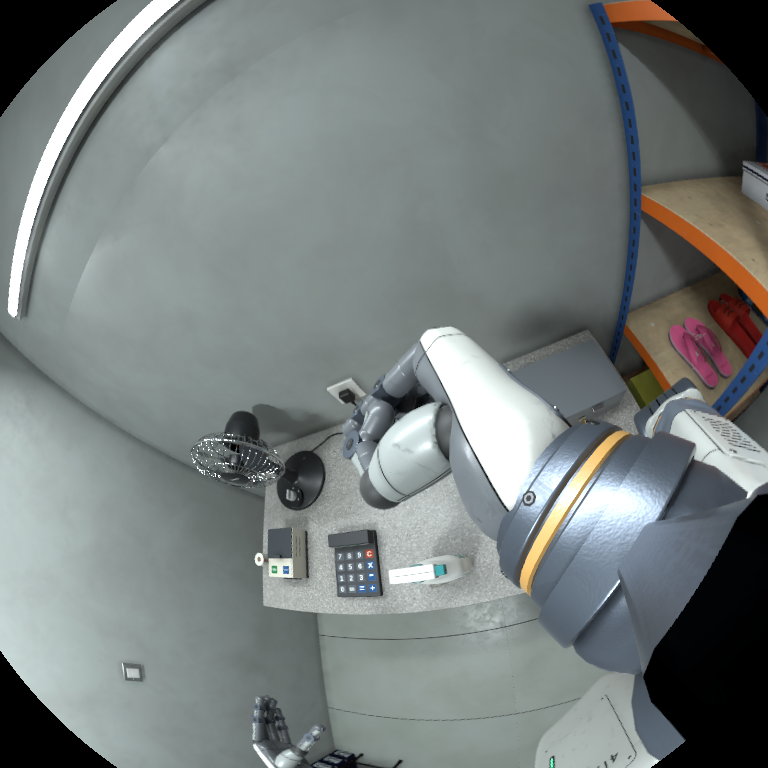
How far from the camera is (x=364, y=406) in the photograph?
175mm

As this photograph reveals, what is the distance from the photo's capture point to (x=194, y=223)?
375 millimetres

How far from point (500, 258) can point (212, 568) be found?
164.7 centimetres

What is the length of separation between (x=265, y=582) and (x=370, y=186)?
1086mm

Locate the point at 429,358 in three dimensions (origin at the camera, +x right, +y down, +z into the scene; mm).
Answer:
(20, -11, 122)

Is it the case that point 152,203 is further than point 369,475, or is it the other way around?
point 152,203

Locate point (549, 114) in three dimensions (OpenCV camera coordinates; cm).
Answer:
(28.7, -46.8, 26.4)

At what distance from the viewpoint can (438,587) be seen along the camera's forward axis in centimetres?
52.2

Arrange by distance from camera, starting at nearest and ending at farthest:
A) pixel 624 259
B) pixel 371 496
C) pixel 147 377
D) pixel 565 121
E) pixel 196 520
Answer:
pixel 371 496 < pixel 565 121 < pixel 624 259 < pixel 147 377 < pixel 196 520

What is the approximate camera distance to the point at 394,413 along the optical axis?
0.508ft

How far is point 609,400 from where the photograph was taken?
1.656 ft

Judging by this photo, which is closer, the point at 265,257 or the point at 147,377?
the point at 265,257

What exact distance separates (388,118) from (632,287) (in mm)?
717

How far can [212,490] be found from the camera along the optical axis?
1.209 m

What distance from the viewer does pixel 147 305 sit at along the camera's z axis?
47.7 centimetres

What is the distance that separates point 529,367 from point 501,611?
1.295 meters

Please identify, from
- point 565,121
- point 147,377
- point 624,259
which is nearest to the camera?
point 565,121

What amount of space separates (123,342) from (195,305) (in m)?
0.306

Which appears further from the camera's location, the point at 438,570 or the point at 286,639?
the point at 286,639

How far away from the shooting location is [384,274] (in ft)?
1.730

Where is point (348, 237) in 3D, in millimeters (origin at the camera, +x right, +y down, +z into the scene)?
(-64, -264, 458)

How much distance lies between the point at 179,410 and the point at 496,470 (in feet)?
3.378

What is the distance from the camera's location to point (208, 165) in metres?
0.301
